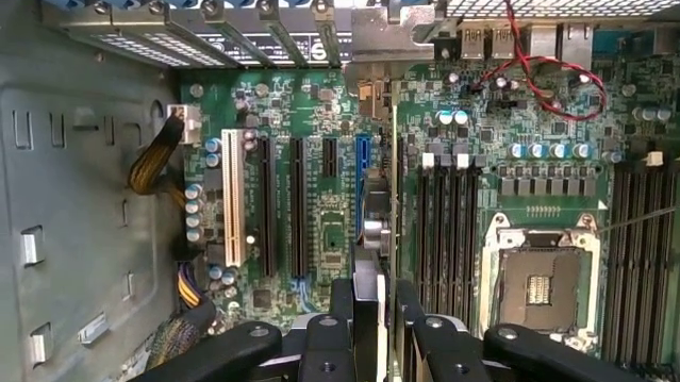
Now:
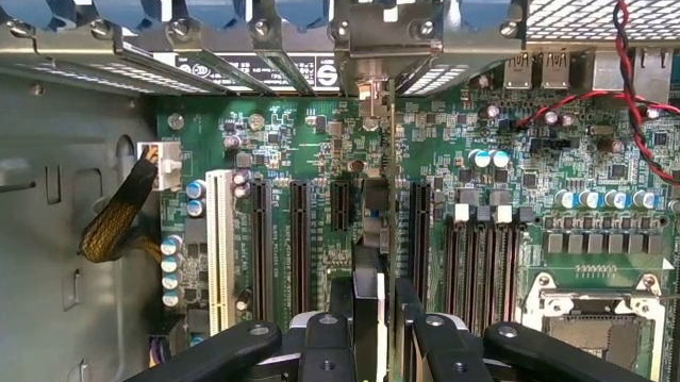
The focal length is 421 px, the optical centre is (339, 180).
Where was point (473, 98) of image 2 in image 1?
[438, 68]
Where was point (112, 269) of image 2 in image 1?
[148, 206]
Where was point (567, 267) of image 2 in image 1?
[519, 208]
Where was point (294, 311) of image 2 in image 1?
[294, 247]
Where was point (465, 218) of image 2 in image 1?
[431, 164]
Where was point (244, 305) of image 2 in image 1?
[253, 240]
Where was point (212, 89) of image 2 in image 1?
[226, 62]
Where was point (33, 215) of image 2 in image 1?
[97, 151]
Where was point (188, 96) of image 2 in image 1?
[206, 69]
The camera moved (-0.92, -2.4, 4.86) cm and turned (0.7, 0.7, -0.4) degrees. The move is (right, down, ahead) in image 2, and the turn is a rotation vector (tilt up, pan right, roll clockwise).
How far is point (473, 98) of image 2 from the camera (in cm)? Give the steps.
In image 1: (438, 68)
Lens distortion: small
Without the rotation = (438, 68) rotated by (-0.7, -0.7, 0.4) degrees = (433, 74)
Shift in x = 433 - 473 = -40 px
Pixels from centre = 433 - 339 = 94 px
Depth = (focal length × move right - pixels from centre × move ahead) / shift = (421 × (-0.92) - 94 × 4.86) / (-40) = (-387.32 - 456.84) / (-40) = -844.16 / (-40) = 21.1 cm
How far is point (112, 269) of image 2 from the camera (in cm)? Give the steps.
In image 1: (148, 206)
Lens distortion: small
Without the rotation = (148, 206) rotated by (-0.7, -0.7, 0.4) degrees = (141, 210)
Shift in y = 210 - 269 = -59 px
Pixels from centre = 210 - 180 = 30 px
Depth = (focal length × move down - pixels from centre × move ahead) / shift = (421 × (-2.4) - 30 × 4.86) / (-59) = (-1010.4 - 145.8) / (-59) = -1156.2 / (-59) = 19.6 cm
